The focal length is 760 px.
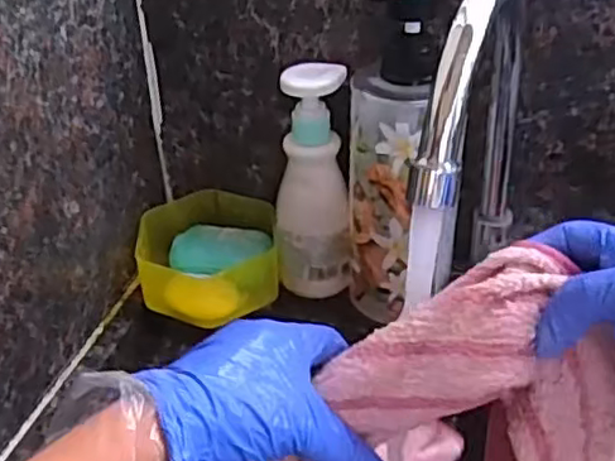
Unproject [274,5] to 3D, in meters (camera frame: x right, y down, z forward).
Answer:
(-0.024, -0.164, 0.550)

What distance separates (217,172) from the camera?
2.119 ft

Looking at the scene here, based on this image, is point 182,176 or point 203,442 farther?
point 182,176

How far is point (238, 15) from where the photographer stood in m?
0.561

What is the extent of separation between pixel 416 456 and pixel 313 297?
152 millimetres

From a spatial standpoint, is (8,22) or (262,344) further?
(8,22)

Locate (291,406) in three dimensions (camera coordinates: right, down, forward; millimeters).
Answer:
(-8, 81, 354)

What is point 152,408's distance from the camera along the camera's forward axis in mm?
318

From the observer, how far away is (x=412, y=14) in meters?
0.485

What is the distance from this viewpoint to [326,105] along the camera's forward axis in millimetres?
553

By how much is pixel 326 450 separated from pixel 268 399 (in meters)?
0.040

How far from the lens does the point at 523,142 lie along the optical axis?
0.556 meters

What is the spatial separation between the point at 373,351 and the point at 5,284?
0.812 ft

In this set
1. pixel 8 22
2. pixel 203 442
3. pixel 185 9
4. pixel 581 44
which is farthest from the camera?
pixel 185 9

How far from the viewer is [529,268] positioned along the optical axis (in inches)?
13.83

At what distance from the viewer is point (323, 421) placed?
0.366 meters

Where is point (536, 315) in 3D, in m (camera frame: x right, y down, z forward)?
(0.095, 0.035, 0.337)

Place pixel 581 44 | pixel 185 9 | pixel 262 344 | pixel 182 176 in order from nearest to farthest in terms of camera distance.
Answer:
pixel 262 344
pixel 581 44
pixel 185 9
pixel 182 176

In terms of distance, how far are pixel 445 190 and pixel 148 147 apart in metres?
0.333

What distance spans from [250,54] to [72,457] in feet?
1.187

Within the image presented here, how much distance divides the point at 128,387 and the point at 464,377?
14.5 cm

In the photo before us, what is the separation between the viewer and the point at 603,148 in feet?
1.800

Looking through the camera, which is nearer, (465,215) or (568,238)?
(568,238)
